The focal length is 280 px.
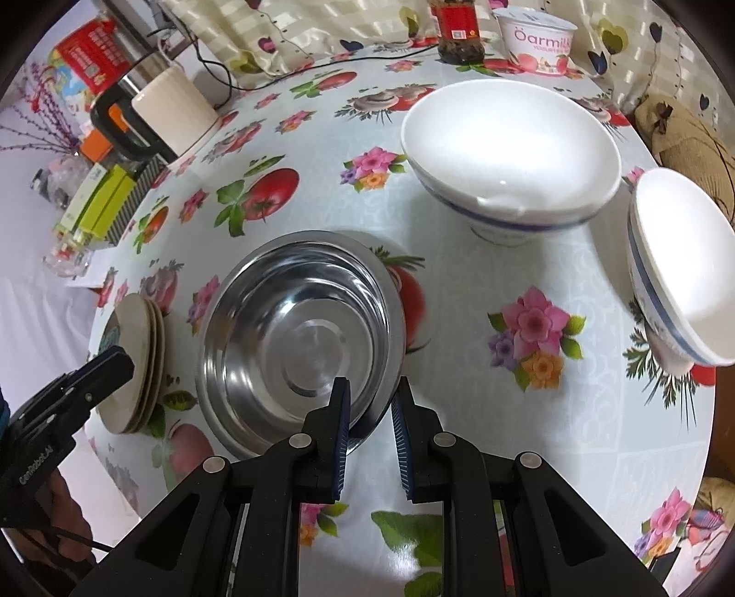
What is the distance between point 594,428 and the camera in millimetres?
104

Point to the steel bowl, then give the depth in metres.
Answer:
(299,340), 0.170 metres

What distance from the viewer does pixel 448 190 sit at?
0.101m

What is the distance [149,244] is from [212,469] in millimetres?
396

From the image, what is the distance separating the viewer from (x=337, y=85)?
1.013ft

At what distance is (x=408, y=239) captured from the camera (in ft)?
0.580

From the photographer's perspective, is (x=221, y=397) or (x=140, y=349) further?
(x=140, y=349)

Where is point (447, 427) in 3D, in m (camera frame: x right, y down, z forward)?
(0.041, 0.059, 0.131)

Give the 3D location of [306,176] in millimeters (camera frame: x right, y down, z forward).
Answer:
(-55, -125, 235)

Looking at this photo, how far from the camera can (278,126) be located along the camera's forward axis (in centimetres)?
29.9

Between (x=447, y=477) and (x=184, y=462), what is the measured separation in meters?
0.217

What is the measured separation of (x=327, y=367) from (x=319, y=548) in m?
0.116

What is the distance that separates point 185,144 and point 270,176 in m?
0.296

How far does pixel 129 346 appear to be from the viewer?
212 mm

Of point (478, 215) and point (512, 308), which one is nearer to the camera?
point (478, 215)

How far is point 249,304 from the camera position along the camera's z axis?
16.7 centimetres

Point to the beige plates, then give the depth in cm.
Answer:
(138, 363), 19.3 cm

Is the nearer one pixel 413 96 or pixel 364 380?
pixel 364 380

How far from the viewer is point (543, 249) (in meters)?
0.146
